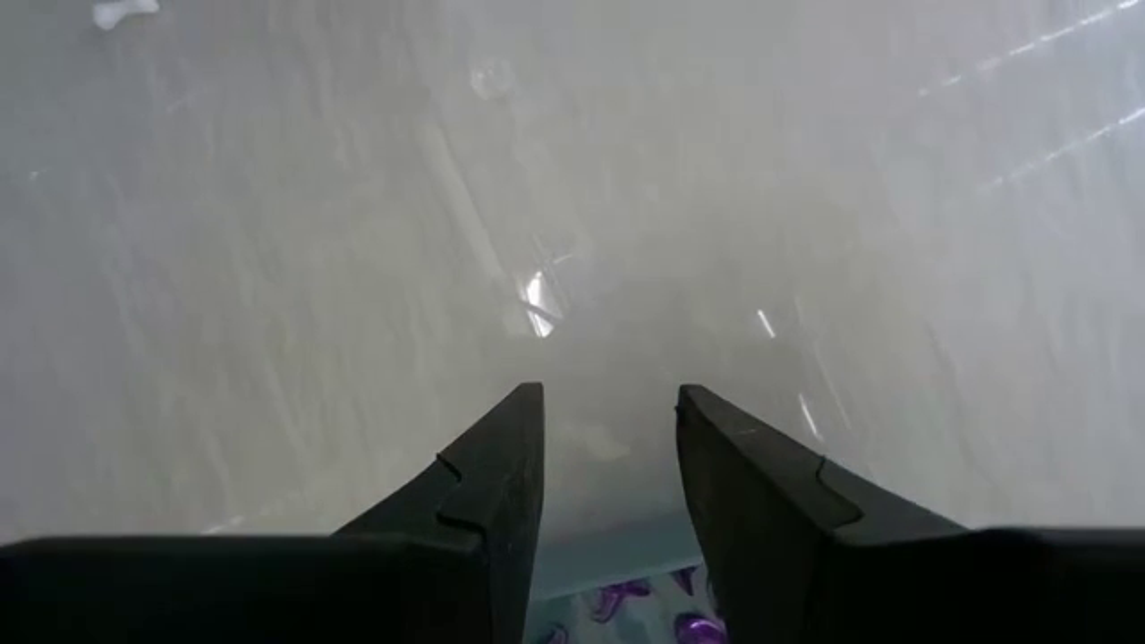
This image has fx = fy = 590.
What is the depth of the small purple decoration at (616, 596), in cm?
20.3
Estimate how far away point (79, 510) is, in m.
0.230
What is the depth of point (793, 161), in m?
0.198
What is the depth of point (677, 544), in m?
0.202
